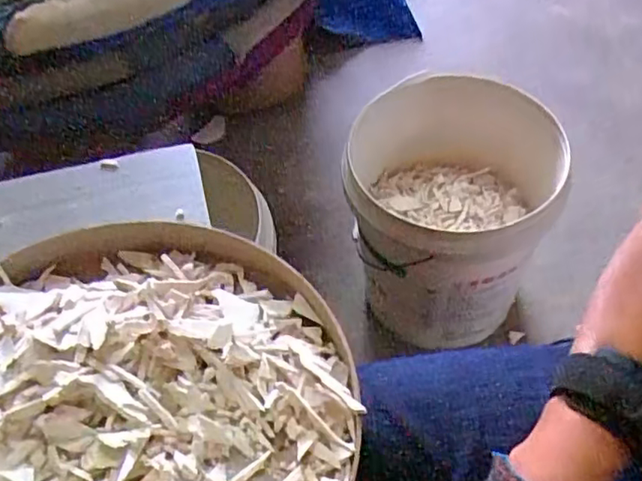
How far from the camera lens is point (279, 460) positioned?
0.370 m

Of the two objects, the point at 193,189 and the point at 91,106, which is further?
the point at 91,106

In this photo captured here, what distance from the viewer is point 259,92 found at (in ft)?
3.558

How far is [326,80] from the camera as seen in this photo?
3.973 ft

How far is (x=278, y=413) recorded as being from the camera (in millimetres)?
382

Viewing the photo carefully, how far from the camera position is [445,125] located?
873mm

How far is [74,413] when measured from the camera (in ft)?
1.205

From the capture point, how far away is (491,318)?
90.2 cm

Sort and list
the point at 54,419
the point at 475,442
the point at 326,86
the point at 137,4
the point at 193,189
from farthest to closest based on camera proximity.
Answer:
the point at 326,86 > the point at 137,4 > the point at 193,189 > the point at 475,442 > the point at 54,419

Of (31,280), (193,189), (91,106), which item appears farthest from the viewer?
(91,106)

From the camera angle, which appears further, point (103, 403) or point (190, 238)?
point (190, 238)

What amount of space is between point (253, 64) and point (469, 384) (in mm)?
727

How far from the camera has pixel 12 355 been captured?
37.7cm

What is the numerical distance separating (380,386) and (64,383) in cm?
21.5

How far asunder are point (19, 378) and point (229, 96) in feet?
2.492

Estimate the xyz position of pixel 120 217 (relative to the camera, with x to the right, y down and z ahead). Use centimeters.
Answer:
(-17.7, -2.0, 53.3)

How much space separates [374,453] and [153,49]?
659 mm

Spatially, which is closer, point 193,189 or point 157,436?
point 157,436

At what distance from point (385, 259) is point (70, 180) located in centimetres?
40.5

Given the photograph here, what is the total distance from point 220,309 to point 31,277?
0.150 metres

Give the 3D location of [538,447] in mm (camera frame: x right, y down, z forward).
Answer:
(110, 105, 301)

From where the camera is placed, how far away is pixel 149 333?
1.273ft

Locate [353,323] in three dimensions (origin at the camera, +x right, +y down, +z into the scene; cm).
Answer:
(5.5, 13.9, 100.8)
